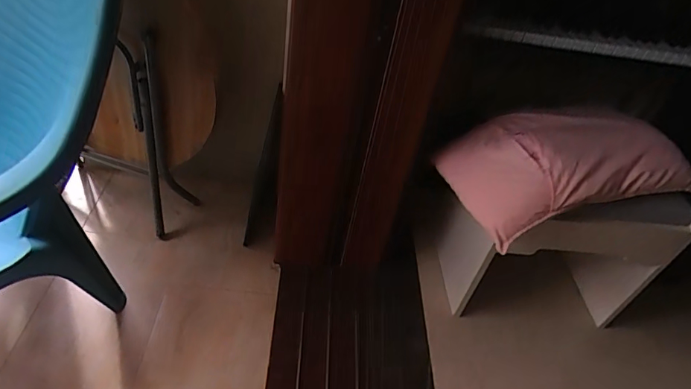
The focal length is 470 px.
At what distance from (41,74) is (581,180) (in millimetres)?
1138

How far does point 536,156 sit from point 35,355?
122.9cm

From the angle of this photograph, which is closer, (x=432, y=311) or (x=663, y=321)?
(x=432, y=311)

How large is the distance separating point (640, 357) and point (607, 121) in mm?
638

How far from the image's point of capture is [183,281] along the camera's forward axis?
1.254 meters

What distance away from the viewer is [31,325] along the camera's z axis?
1078 millimetres

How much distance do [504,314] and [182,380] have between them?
2.864ft

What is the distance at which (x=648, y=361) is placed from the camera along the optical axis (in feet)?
4.195

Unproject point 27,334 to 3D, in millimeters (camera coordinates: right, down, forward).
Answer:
(-776, 343, 1073)

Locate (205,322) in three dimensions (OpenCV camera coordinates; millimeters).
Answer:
(-364, 331, 1173)

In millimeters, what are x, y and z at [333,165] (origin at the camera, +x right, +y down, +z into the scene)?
(-36, -78, 1258)

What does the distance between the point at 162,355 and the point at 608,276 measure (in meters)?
1.160

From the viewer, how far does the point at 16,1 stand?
38.11 inches

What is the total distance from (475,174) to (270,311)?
2.063ft

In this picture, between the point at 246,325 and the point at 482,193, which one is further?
the point at 246,325

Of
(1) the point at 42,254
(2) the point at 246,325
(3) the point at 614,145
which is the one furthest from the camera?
(2) the point at 246,325

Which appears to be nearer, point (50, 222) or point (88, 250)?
point (50, 222)

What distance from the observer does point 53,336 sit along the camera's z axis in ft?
3.518

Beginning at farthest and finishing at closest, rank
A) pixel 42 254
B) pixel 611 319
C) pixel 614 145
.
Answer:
pixel 611 319 > pixel 614 145 > pixel 42 254

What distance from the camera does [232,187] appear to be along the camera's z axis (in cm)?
145.7

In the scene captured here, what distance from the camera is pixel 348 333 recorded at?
1.145m

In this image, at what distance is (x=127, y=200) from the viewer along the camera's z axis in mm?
1484

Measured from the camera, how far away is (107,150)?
4.625 feet
